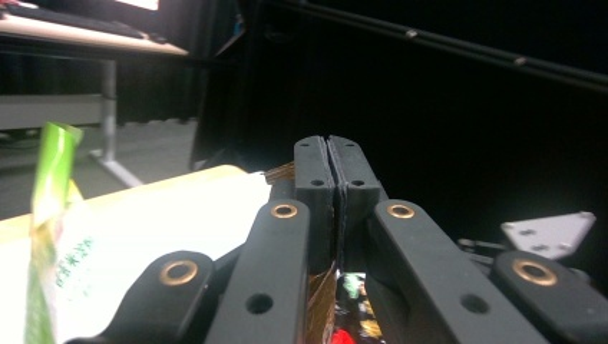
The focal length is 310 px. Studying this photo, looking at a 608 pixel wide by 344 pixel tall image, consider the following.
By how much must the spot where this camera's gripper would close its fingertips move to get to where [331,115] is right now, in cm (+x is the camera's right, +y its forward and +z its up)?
(10.7, 114.0, 22.3)

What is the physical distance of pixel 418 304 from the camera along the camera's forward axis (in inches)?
2.23

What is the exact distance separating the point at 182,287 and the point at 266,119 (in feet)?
4.636

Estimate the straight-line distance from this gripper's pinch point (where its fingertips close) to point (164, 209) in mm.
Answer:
418

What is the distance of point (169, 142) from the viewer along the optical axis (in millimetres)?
2223

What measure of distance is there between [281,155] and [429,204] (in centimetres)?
66.7

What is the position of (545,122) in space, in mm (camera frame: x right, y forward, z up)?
(693, 885, 143)

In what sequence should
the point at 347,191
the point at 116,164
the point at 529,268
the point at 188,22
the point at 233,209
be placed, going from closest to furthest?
the point at 529,268 < the point at 347,191 < the point at 233,209 < the point at 116,164 < the point at 188,22

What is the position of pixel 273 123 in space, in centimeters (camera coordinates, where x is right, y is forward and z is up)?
(-14.1, 142.2, 22.0)

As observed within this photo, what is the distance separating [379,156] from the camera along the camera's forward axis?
1154mm

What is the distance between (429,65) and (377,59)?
0.180 metres

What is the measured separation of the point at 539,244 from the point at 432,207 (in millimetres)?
793

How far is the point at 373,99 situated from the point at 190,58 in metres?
0.734

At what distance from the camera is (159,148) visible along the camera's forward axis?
210.2 cm

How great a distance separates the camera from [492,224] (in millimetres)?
989

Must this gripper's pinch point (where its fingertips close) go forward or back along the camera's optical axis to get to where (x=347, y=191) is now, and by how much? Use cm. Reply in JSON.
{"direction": "back", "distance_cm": 2.4}

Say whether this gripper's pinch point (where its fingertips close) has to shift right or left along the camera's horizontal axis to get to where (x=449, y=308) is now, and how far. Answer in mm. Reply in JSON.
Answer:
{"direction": "right", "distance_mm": 19}

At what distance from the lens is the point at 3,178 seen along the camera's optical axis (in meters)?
1.417

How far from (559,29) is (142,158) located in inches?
79.32

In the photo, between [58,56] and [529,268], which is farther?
[58,56]

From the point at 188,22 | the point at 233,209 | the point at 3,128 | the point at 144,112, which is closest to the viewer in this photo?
the point at 233,209

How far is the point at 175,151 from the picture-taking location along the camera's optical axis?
212.5 centimetres

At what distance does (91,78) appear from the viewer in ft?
6.042

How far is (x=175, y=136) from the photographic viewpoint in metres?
2.342

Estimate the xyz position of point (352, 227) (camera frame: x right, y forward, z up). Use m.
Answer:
(0.013, 0.087, -0.015)

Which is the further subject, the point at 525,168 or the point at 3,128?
the point at 3,128
